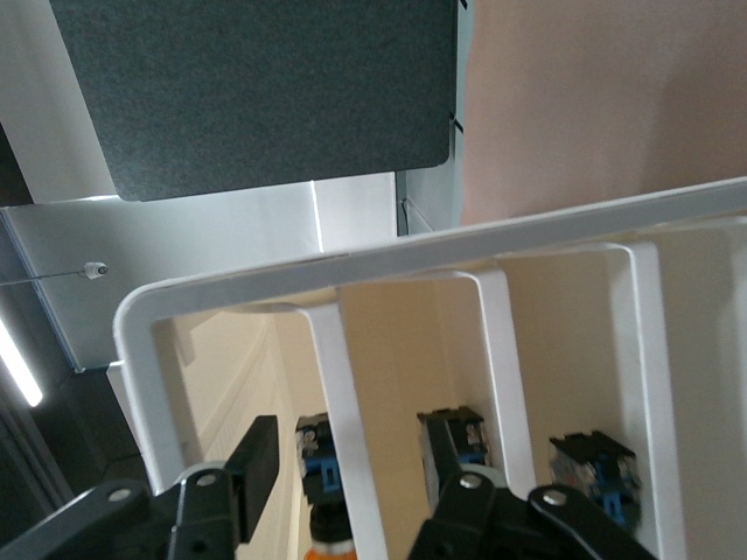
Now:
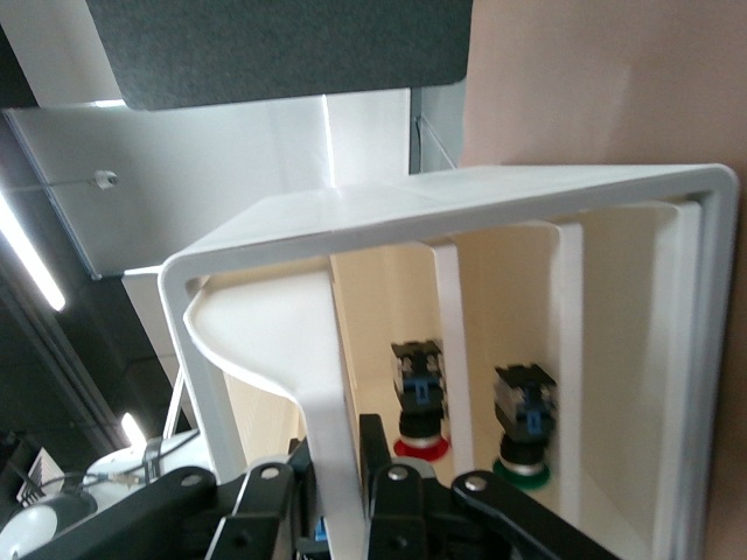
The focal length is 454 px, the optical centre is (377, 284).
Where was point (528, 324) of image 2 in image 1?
[585, 380]
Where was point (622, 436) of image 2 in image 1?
[718, 523]
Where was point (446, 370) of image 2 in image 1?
[502, 442]
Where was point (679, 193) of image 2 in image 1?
out of view
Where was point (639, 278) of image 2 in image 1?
[714, 315]
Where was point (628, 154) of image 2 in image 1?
[667, 182]
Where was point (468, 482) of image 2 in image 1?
on the gripper
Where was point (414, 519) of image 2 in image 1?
on the gripper
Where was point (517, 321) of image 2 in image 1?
[571, 377]
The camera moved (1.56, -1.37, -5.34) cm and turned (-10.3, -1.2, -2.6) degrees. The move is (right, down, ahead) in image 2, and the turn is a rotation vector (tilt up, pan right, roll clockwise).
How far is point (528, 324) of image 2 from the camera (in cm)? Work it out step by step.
In image 1: (585, 380)
Lens distortion: small
Corrected for the turn = (585, 380) rotated by (10.3, 1.2, 2.6) degrees = (589, 307)
Disparity in x = 589 - 528 = 61 px
Pixels from centre = 589 - 377 = 212 px
Depth = (focal length × move right - pixels from centre × move ahead) / disparity = (454 × 1.56 - 212 × (-5.34)) / 61 = (708.24 - (-1132.08)) / 61 = 1840.32 / 61 = 30.2 cm
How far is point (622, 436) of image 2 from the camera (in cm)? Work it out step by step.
In image 1: (718, 523)
Lens distortion: small
Corrected for the turn = (718, 523) rotated by (10.3, 1.2, 2.6) degrees = (698, 444)
Disparity in x = 698 - 622 = 76 px
Pixels from centre = 698 - 377 = 321 px
Depth = (focal length × move right - pixels from centre × move ahead) / disparity = (454 × 1.56 - 321 × (-5.34)) / 76 = (708.24 - (-1714.14)) / 76 = 2422.38 / 76 = 31.9 cm
